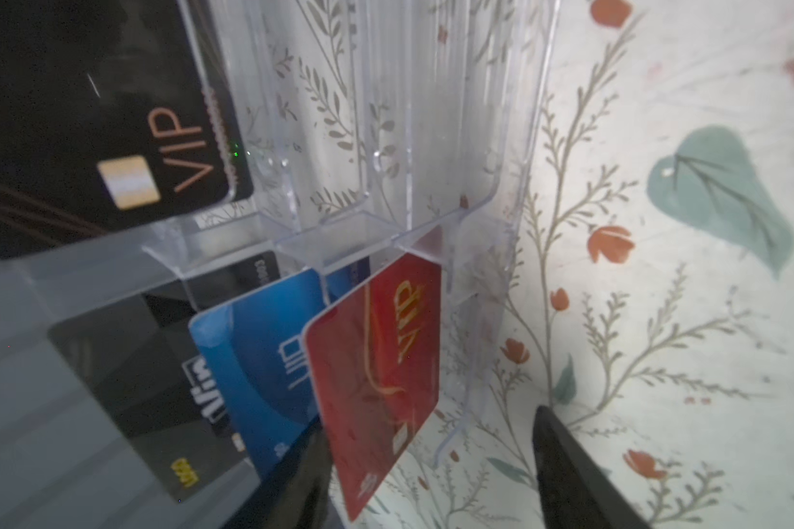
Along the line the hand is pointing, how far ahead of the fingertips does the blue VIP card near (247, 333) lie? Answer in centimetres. About 0.7 centimetres.
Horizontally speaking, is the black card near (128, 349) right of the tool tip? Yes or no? No
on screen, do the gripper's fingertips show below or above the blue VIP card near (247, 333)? In the photo, the gripper's fingertips are below the blue VIP card near (247, 333).
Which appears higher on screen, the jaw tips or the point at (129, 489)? In the photo, the jaw tips appear higher than the point at (129, 489).
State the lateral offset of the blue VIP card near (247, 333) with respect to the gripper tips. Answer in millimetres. About 51 millimetres left.
